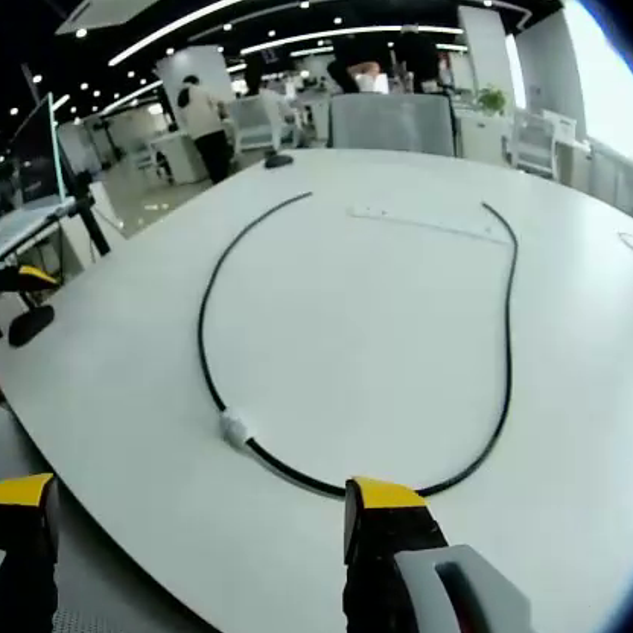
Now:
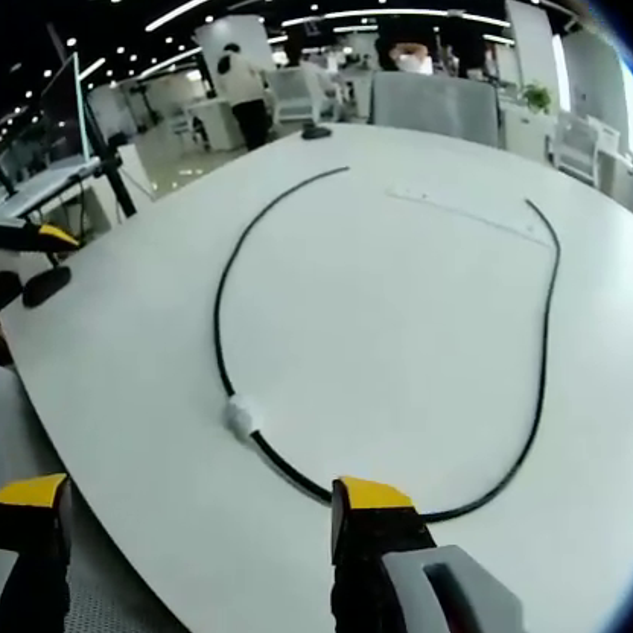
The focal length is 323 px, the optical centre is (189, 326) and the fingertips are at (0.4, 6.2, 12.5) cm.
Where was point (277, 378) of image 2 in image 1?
[264, 390]
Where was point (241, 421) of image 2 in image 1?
[236, 431]
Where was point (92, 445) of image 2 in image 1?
[93, 471]
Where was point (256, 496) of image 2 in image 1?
[257, 497]
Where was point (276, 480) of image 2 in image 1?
[275, 481]
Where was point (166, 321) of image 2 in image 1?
[153, 350]
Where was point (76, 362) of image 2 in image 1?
[70, 395]
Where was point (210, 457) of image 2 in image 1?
[208, 467]
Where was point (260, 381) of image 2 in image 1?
[248, 394]
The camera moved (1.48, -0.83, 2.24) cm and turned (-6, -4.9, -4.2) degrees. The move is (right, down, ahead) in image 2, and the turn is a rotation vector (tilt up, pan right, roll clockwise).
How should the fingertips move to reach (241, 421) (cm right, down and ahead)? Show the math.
Same point in image 1: (236, 431)
Lens distortion: too large to triangulate
Depth by eye ~ 21.8 cm
Right of the camera ~ 3.7 cm
Down from the camera ~ 6.7 cm
Offset = (right, down, depth) - fingertips = (3.7, 6.7, 21.8) - (0.4, 6.2, 12.5) = (3.3, 0.5, 9.3) cm
Between the fingers? no
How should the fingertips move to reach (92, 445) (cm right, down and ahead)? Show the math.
Same point in image 1: (93, 471)
Lens distortion: too large to triangulate
Depth by eye ~ 25.9 cm
Right of the camera ~ -8.5 cm
Down from the camera ~ 10.4 cm
Offset = (right, down, depth) - fingertips = (-8.5, 10.4, 25.9) - (0.4, 6.2, 12.5) = (-8.9, 4.2, 13.4) cm
Between the fingers? no
